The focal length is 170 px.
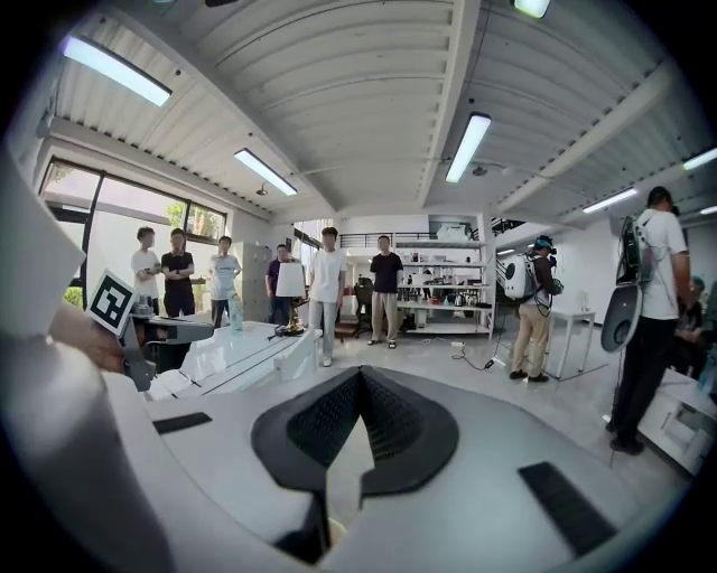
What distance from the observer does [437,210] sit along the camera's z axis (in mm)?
3427

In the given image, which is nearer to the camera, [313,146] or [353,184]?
[313,146]

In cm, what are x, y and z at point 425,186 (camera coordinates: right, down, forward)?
(110.5, -172.3, 256.9)

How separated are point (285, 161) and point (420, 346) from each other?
348.1cm

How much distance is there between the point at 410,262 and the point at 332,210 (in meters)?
2.160

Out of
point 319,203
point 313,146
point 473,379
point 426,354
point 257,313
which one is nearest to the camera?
point 473,379

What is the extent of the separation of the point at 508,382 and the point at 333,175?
3876 mm

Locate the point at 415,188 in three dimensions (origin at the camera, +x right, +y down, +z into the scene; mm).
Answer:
(1070, -1934, 2997)

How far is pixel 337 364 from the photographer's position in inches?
83.21

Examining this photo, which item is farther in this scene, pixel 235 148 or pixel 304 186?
pixel 304 186

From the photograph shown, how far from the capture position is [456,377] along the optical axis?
1660mm

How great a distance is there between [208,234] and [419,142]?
419.9 centimetres

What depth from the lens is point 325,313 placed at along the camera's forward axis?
2.075 meters

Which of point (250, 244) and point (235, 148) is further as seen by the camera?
point (250, 244)

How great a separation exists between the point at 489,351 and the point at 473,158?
297.1 centimetres

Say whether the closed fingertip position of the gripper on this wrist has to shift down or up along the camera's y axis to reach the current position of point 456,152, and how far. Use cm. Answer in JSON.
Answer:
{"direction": "up", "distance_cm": 156.2}

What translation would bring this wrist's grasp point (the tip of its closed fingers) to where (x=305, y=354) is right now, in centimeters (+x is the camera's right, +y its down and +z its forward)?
(-22.5, 23.2, 55.5)

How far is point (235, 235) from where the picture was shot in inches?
127.73

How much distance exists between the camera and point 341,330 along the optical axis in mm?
3337

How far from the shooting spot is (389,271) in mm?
2683

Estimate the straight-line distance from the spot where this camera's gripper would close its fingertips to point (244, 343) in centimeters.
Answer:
83.7

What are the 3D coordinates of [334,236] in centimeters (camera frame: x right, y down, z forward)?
(-33.7, -63.1, 209.1)

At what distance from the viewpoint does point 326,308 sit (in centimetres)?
205.7

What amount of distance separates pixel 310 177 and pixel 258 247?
1937mm

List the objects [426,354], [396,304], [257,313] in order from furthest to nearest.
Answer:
[257,313] > [396,304] > [426,354]

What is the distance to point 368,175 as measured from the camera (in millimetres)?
2626

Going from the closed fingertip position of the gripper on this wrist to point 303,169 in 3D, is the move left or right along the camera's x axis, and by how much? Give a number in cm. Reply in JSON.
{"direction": "left", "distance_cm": 90.1}
